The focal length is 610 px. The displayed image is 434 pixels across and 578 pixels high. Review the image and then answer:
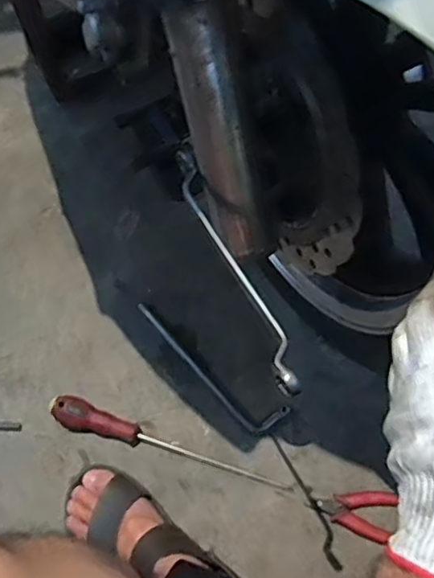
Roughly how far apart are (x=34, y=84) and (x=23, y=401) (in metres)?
0.549

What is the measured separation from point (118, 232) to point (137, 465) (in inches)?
13.61

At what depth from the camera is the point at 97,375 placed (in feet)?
2.754

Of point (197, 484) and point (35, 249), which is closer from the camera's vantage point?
point (197, 484)

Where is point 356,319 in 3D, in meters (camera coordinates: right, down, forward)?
(0.118, 0.026, 0.516)

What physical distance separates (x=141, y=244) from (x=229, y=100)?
21.74 inches

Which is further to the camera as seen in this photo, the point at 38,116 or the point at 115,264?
the point at 38,116

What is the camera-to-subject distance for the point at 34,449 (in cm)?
80.4

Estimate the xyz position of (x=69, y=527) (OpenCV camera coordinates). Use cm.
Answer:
(-17.2, 27.9, 73.0)

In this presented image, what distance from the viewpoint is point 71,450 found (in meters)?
0.801

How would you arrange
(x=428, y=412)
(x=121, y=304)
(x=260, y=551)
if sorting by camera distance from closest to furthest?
1. (x=428, y=412)
2. (x=260, y=551)
3. (x=121, y=304)

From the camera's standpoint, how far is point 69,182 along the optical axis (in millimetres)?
962

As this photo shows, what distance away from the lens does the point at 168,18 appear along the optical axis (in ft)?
1.189

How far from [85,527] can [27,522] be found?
8.0cm

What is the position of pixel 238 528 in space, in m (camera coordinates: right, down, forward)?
(0.026, 0.291, 0.752)

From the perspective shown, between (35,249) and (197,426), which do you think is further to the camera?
(35,249)

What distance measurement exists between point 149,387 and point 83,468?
5.14 inches

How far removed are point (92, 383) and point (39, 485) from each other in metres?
0.142

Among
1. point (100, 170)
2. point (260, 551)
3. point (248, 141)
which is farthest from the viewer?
point (100, 170)

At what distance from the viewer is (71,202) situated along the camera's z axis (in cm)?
94.8

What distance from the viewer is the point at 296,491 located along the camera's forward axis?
763 mm

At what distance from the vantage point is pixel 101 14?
1.785 feet

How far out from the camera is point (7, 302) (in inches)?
34.85
